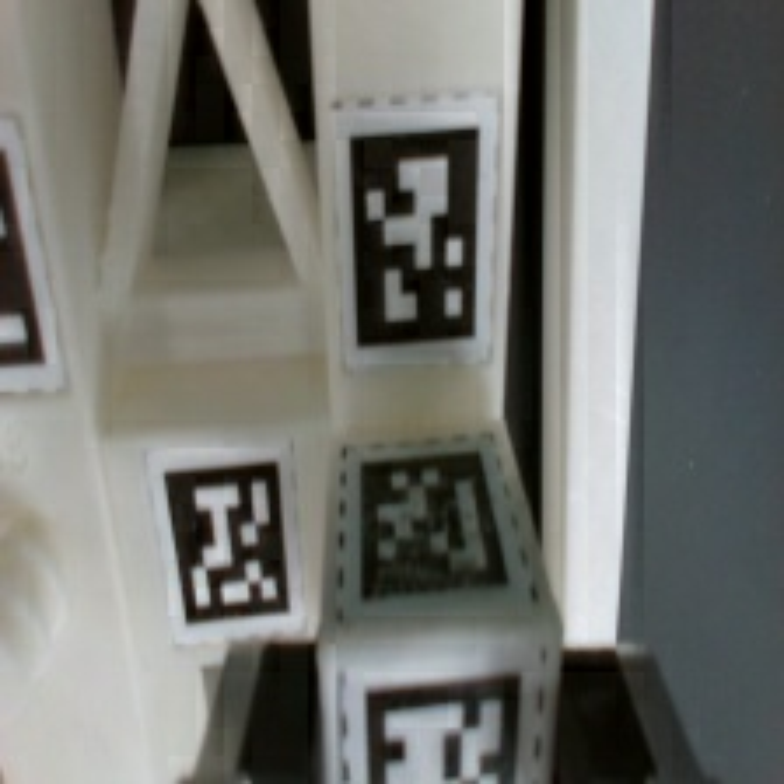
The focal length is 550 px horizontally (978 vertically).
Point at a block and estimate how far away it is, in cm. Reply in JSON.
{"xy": [225, 516], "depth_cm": 11.7}
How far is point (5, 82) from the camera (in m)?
0.091
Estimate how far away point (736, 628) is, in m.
0.254
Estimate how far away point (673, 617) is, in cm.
24.9
